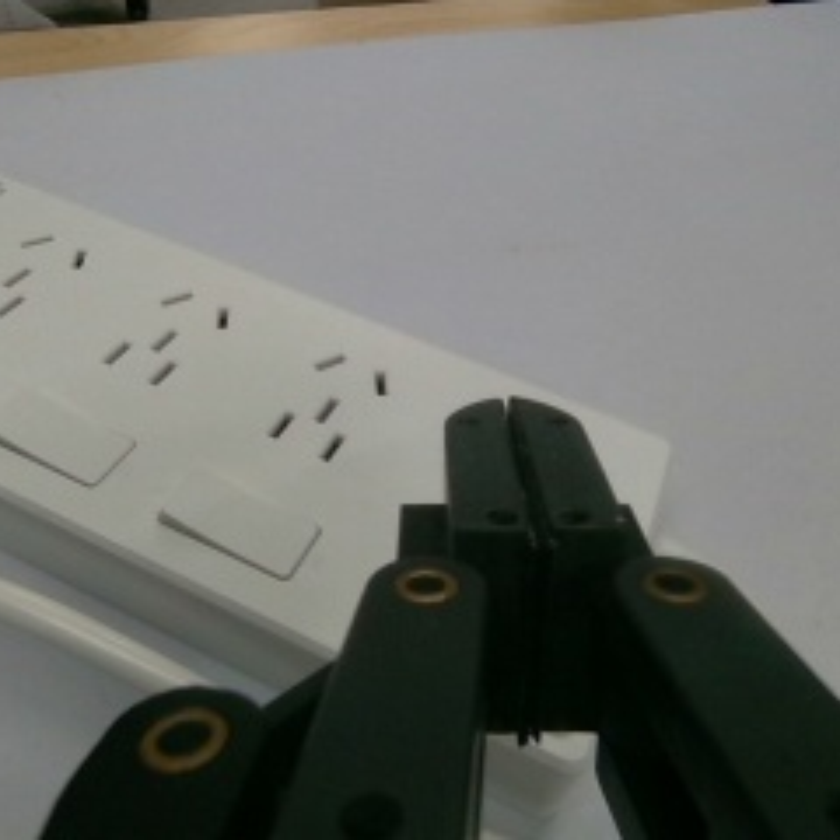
where is the switch seen at <211, 512> relative to the power strip seen at <155, 421> in camera left/right, up/down, forward/back terms? Report lengths in m. Use signs: + is left and down and forward.
Answer: [-0.016, 0.018, -0.015]
Does the switch seen at <211, 512> measure over 0.03 metres across? (yes/no)
Answer: no
